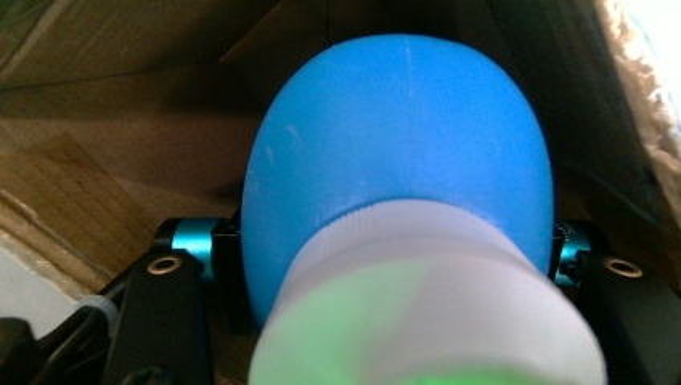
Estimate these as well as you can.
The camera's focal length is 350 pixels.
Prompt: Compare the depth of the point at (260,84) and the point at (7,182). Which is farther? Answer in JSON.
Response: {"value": "point at (260,84)"}

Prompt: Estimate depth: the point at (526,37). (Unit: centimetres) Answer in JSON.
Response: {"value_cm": 6.9}

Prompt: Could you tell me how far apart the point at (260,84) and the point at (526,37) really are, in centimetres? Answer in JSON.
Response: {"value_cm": 16.5}

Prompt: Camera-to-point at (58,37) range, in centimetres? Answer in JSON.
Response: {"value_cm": 6.8}

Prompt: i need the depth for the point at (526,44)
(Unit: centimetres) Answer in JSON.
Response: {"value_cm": 6.6}

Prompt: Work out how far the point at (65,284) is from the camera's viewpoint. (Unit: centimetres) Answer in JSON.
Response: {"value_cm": 6.3}

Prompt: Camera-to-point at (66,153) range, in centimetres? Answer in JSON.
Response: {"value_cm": 7.7}

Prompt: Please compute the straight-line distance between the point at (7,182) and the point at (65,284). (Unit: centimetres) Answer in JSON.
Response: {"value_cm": 2.1}

